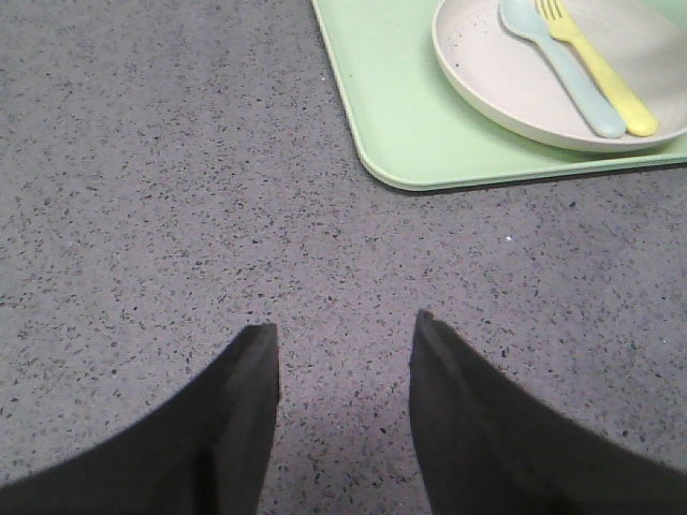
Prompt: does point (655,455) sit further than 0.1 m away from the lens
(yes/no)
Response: Yes

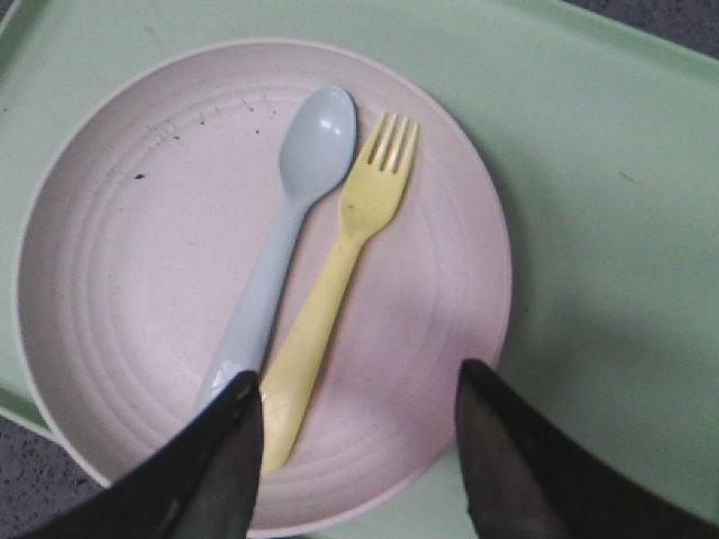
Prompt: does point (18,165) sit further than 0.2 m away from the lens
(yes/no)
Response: Yes

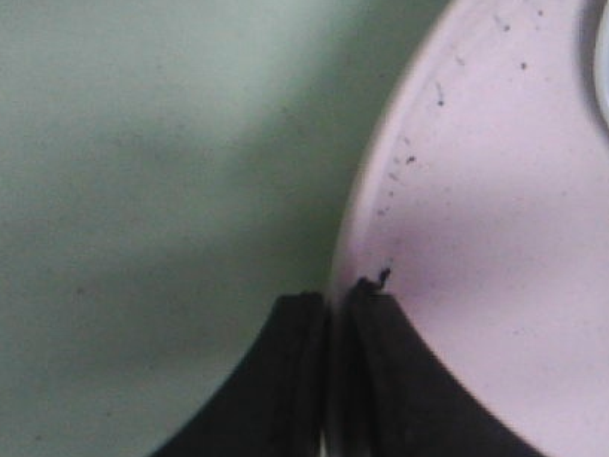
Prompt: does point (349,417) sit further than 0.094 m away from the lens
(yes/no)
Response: Yes

